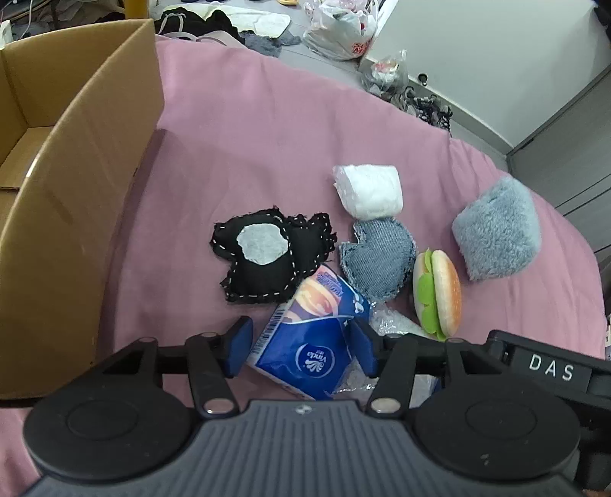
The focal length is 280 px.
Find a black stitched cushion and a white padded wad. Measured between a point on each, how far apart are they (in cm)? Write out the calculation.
Black stitched cushion: pixel (263, 260), depth ~ 14.7 cm
White padded wad: pixel (369, 191), depth ~ 18.1 cm
Difference in the image plane ~ 7.8 cm
Depth difference = 18.1 - 14.7 = 3.4 cm
Straight-line distance = sqrt(difference in the image plane**2 + depth difference**2) = sqrt(7.8**2 + 3.4**2) = 8.5 cm
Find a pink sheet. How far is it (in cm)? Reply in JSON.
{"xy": [236, 125], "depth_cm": 19.6}
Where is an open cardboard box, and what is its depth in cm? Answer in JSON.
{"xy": [76, 191], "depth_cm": 8.6}
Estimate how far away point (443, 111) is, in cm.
89.5
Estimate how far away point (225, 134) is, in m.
0.192
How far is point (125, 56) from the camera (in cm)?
9.2
